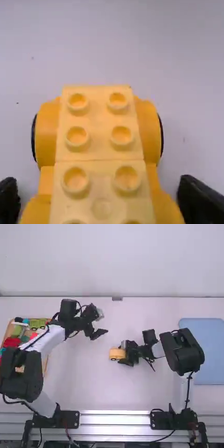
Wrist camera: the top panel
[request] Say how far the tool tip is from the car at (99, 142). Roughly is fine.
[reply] That's about 3cm.
